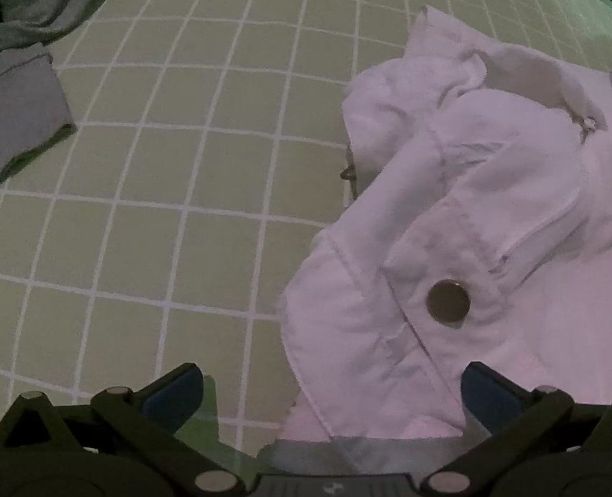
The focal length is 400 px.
From where the picture was taken, point (418, 211) is about 14.1cm away.
Point (211, 140) appears at a camera distance of 19.5cm.
From point (190, 236) to point (418, 211) it is 10.1cm.
The camera is separated from point (356, 130) by 15.3cm.
